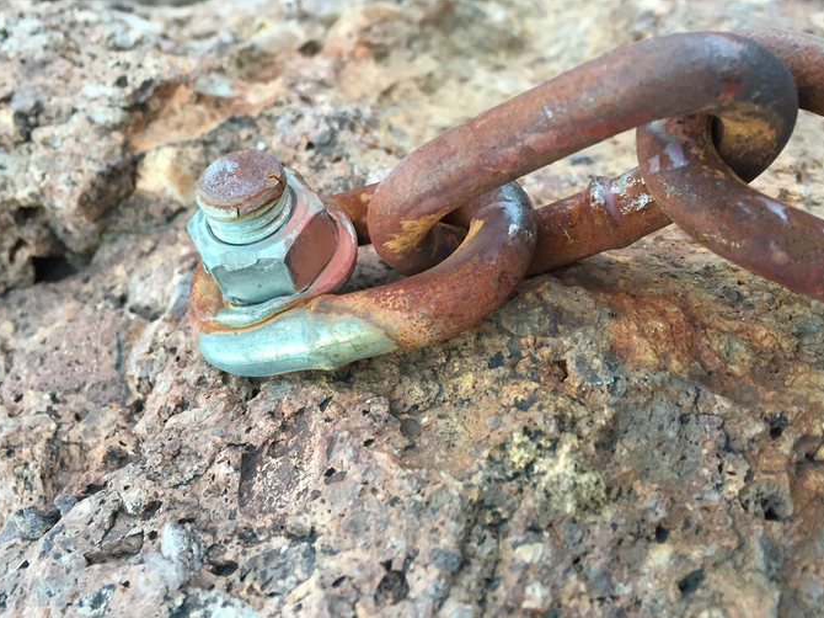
> How far are pixel x=627, y=69 and the bolt thread at x=250, y=222 from each other? No need to be exact.
Around 6 cm
> How far are the hex nut at x=272, y=251 and pixel x=210, y=80 from each other? No need to be exact.
Around 8 cm
> How far are the metal anchor bolt at x=268, y=233 and pixel x=335, y=342 from each other? No need to be exact.
Around 2 cm
> Let me know whether the bolt thread at x=250, y=222 is farther from the camera than 10 cm.
Yes
